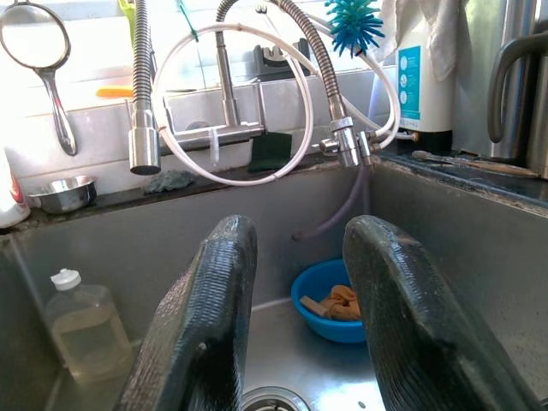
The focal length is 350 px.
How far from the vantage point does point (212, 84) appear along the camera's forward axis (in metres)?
0.524

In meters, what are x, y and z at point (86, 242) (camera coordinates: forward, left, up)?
(0.458, 0.261, -0.053)

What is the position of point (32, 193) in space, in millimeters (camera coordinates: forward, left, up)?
(469, 342, 14)

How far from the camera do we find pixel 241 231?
8.5cm

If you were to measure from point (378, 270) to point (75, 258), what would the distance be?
49.0cm

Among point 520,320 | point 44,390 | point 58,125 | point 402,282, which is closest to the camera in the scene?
point 402,282

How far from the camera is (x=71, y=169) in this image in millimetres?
494

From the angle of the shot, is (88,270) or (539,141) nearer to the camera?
(539,141)

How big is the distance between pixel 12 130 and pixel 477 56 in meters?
0.615

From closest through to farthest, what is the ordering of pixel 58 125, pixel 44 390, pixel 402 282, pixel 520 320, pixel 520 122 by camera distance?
pixel 402 282
pixel 520 320
pixel 520 122
pixel 44 390
pixel 58 125

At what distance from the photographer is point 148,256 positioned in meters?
0.489

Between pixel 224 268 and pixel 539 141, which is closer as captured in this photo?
pixel 224 268

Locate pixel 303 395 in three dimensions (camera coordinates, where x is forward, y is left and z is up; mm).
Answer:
(420, -33, -240)

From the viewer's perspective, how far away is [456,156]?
44.5 cm

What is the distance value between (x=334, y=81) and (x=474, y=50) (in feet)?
0.650

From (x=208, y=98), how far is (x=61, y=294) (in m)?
0.338

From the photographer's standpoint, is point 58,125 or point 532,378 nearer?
point 532,378

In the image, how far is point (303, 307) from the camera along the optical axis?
48.2 centimetres

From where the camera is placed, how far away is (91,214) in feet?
1.491

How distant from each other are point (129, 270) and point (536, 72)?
1.809 feet

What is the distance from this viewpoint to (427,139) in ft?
1.671

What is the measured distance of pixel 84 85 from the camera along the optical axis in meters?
0.507

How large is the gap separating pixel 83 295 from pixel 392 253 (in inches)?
18.38
